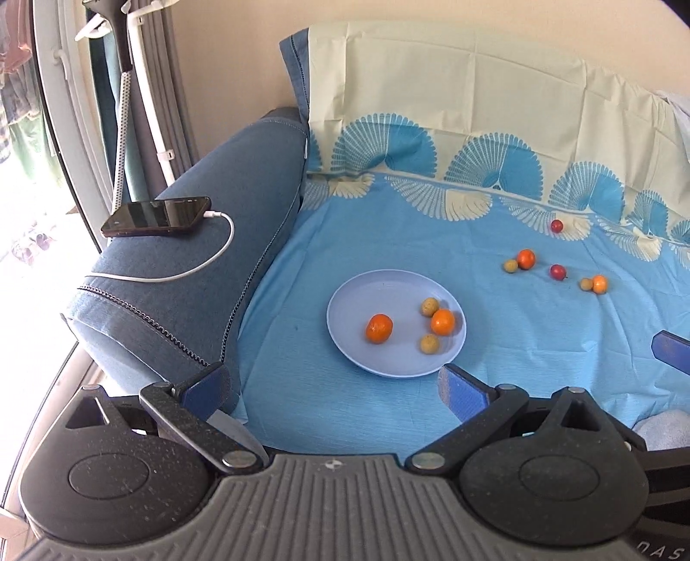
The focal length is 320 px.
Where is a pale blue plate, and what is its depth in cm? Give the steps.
Position in the image: (345, 302)
Opposite edges: (327, 323), (466, 323)
Apparent size = 466 - 327 = 139 px
Actual size: about 19.7 cm
Depth = focal length * actual size / apparent size = 320 * 19.7 / 139 = 45.4 cm
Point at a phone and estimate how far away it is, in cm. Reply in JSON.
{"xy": [158, 216], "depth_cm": 37.0}
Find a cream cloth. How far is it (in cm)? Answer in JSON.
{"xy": [475, 108], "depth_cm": 61.8}
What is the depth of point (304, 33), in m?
0.59
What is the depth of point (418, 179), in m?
0.73
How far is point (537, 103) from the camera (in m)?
0.57
